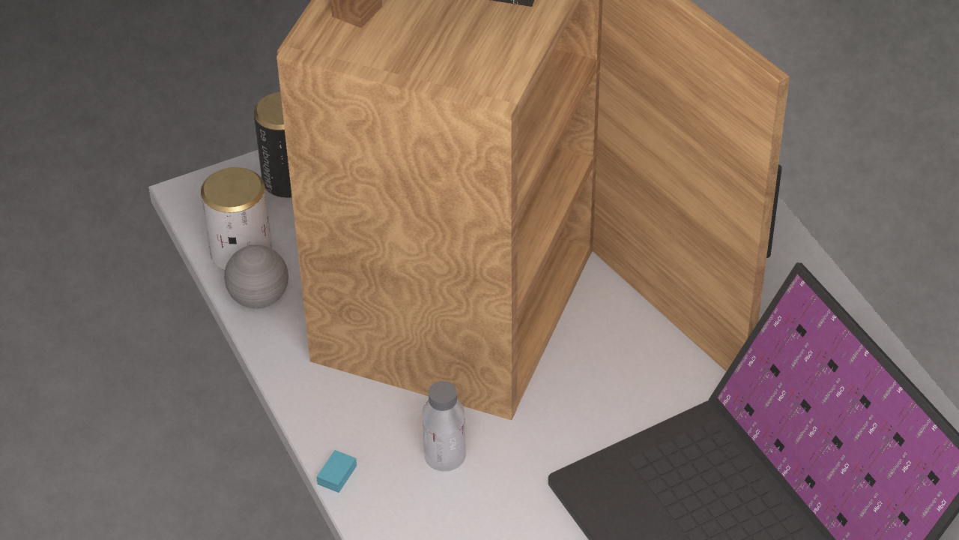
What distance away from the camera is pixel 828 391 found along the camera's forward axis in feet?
7.211

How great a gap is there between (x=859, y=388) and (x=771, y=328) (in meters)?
0.136

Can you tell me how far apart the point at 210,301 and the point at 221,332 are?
2.681 feet

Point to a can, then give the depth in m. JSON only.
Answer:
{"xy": [234, 212], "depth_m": 2.403}

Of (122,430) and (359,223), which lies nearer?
(359,223)

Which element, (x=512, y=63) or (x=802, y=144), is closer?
(x=512, y=63)

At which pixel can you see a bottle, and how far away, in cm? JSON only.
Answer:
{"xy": [443, 428], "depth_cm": 222.4}

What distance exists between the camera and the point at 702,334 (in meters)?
2.370

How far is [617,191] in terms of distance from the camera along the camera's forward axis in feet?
7.803

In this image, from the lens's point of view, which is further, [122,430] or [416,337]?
[122,430]

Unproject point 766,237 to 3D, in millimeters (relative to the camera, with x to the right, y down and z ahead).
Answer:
(298, -34, 2185)

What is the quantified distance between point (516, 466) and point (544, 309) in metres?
0.218

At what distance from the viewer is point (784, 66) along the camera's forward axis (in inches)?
144.97

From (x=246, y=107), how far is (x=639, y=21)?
61.39 inches

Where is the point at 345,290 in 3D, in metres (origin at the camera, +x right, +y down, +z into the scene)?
(-0.145, 0.022, 2.271)

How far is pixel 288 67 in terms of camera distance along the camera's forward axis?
2057mm

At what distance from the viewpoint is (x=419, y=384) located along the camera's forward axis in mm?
2341

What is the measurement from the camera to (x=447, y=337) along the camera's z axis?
226.4cm

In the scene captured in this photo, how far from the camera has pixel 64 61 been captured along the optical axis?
3.715 meters
